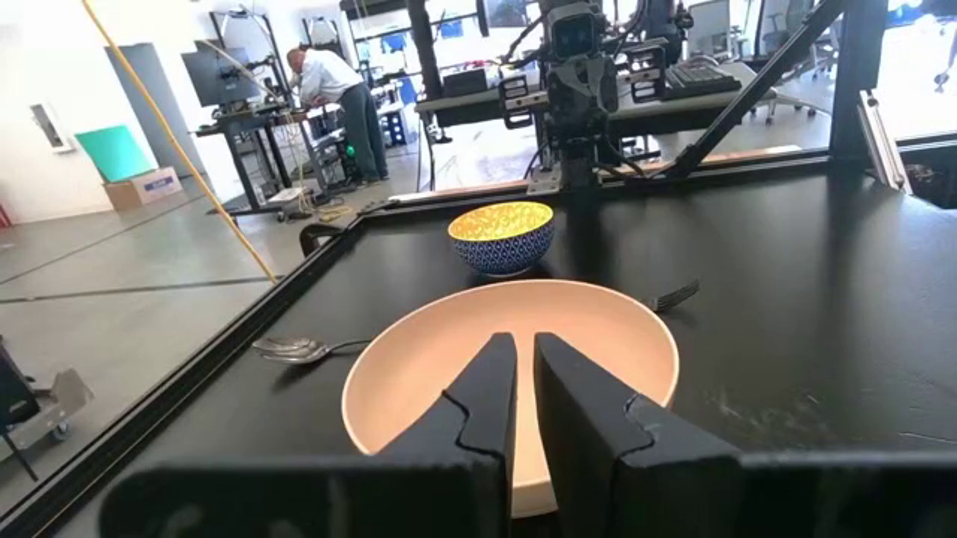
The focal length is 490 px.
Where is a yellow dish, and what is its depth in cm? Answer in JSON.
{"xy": [500, 221], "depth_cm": 60.4}
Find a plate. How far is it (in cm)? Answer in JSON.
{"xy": [413, 359], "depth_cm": 37.3}
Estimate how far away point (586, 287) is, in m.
0.399
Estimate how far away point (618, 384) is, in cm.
7.8
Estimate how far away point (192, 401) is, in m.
0.436
